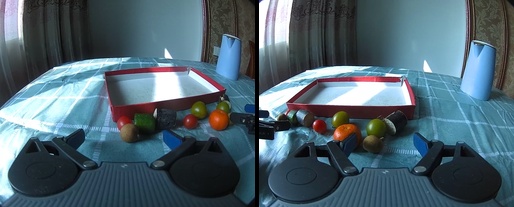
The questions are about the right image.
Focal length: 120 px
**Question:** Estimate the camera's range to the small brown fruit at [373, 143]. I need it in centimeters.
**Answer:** 16.2 centimeters

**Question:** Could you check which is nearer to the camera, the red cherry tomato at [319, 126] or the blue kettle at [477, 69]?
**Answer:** the red cherry tomato

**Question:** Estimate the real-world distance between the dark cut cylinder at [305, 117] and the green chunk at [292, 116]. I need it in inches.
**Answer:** 1.7 inches

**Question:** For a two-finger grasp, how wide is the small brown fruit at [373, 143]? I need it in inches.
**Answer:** 1.2 inches

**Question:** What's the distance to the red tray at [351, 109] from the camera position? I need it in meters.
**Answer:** 0.232 meters

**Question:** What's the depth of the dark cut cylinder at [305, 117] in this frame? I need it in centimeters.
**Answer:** 19.7 centimeters

